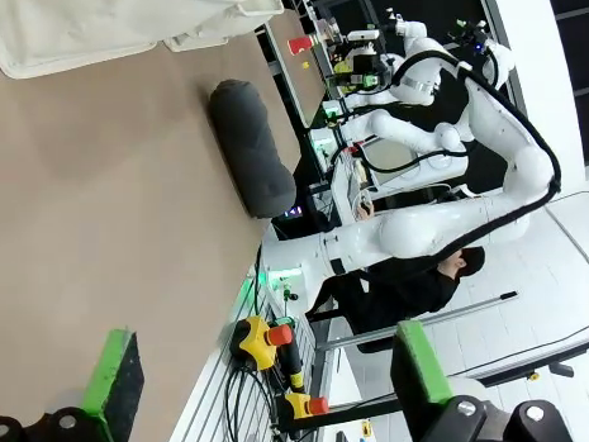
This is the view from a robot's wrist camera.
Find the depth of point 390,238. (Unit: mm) 990 mm.
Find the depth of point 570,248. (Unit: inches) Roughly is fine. 136 in.
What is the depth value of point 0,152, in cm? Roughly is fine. 26 cm.
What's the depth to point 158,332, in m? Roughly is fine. 0.39 m.
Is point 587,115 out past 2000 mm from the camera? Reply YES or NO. YES.
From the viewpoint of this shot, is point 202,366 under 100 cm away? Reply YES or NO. YES.
